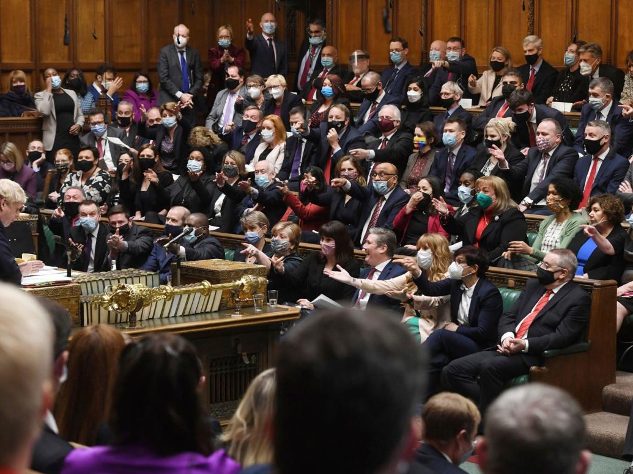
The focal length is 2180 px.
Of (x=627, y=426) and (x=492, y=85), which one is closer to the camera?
(x=627, y=426)

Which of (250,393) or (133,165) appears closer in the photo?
(250,393)

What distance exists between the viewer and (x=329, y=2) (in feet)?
86.6

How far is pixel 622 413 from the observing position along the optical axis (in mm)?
11940

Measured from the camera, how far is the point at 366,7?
84.8 feet

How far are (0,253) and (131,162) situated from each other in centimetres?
871

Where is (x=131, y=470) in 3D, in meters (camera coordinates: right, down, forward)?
(-0.33, 0.42, 3.91)

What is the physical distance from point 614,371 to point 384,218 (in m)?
3.78

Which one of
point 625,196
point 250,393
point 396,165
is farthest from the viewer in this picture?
point 396,165

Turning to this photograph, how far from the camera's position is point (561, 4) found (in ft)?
74.1

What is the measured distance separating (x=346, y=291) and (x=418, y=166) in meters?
4.11

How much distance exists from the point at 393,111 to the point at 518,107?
1.54 meters

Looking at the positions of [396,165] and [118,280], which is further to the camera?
[396,165]

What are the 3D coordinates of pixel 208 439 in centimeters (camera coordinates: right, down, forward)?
(-21, 39, 424)

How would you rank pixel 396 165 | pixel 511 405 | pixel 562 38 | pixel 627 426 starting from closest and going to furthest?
pixel 511 405, pixel 627 426, pixel 396 165, pixel 562 38

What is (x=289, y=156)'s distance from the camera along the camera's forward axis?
19562 millimetres

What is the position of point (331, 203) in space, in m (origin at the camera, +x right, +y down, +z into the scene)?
(0.12, -0.25, 16.48)

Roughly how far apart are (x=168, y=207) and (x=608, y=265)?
6942 mm

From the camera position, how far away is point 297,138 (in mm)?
19359

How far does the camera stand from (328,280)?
13.8 metres

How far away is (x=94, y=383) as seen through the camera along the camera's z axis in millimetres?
6179

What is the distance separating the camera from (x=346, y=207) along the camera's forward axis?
53.7 feet

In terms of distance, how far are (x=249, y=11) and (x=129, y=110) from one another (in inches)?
240
